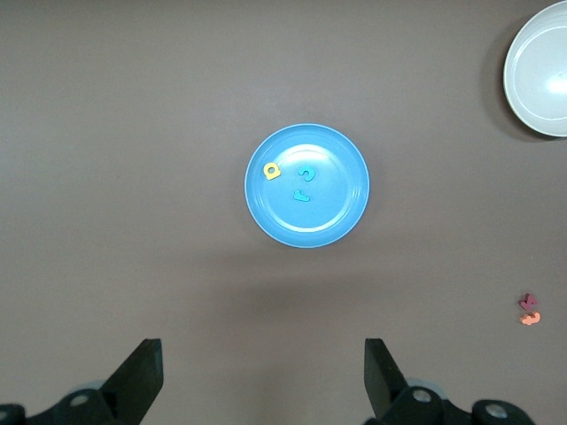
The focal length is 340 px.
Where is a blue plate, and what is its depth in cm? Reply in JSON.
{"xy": [332, 213], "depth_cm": 56.6}
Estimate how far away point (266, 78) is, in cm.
54.6
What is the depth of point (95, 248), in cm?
58.8
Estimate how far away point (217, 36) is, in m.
0.539
